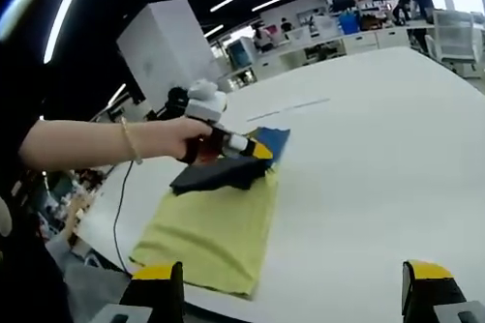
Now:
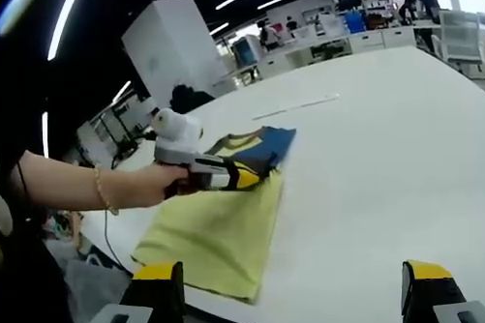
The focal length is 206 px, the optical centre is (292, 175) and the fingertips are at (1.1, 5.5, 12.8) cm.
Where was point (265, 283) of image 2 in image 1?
[262, 278]
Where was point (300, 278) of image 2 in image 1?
[297, 273]
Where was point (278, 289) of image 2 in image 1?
[275, 284]
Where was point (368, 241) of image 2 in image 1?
[363, 237]
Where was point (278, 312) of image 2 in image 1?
[276, 307]
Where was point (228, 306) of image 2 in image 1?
[226, 302]
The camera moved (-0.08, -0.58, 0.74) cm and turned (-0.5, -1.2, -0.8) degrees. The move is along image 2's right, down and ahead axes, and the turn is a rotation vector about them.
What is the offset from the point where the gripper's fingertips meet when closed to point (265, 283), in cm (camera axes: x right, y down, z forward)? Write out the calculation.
In image 1: (262, 278)
Lens distortion: too large to triangulate
Estimated depth ≈ 22.8 cm
Right of the camera ≈ -3.3 cm
Down from the camera ≈ 13.4 cm
From the fingertips = (right, down, depth) − fingertips = (-3.3, 13.4, 22.8) − (1.1, 5.5, 12.8) = (-4.4, 7.9, 10.0) cm
Would the fingertips close on that exact spot? no
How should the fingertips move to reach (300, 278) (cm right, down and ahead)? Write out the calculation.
In image 1: (297, 273)
Lens distortion: small
With the camera's turn undone = (297, 273) rotated by (0.5, 1.2, 0.8) degrees = (300, 271)
Disparity in y = 271 − 278 = -7 px, too small to triangulate
Estimated depth ≈ 21.8 cm
Right of the camera ≈ 0.9 cm
Down from the camera ≈ 12.1 cm
From the fingertips = (right, down, depth) − fingertips = (0.9, 12.1, 21.8) − (1.1, 5.5, 12.8) = (-0.2, 6.6, 9.0) cm
Would the fingertips close on that exact spot? no
